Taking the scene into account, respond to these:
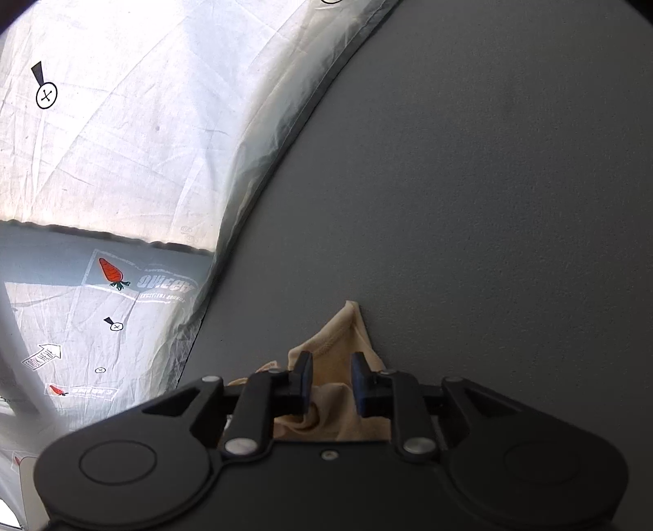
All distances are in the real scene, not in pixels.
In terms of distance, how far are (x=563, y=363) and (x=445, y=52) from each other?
0.687ft

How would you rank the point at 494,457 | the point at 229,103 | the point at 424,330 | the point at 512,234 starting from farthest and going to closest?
the point at 229,103 > the point at 424,330 > the point at 512,234 > the point at 494,457

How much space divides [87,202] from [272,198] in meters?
0.222

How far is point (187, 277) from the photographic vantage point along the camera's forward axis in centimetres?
41.8

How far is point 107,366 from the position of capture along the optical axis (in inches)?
19.91

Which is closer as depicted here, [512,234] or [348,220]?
[512,234]

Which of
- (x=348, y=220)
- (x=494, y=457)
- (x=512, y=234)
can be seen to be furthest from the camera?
(x=348, y=220)

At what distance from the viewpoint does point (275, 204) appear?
312 millimetres

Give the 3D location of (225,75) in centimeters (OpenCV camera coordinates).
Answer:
(-10.7, -20.7, 23.4)

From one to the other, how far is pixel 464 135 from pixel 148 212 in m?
0.333

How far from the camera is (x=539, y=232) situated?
0.116m

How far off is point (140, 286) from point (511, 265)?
1.495ft

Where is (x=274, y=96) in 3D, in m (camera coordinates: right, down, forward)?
(-0.065, -0.202, 0.277)

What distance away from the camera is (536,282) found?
0.378ft

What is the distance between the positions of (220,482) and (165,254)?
1.265ft

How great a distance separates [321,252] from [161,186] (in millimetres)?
208

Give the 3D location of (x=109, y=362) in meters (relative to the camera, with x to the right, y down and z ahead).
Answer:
(-0.472, 0.160, 0.496)

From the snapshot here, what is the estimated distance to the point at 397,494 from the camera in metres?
0.043

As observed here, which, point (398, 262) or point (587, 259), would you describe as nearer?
point (587, 259)

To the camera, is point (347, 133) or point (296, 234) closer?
point (347, 133)

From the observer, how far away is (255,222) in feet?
1.140

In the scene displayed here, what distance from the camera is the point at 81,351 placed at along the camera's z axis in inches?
16.86

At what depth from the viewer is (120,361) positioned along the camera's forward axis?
51.6 centimetres
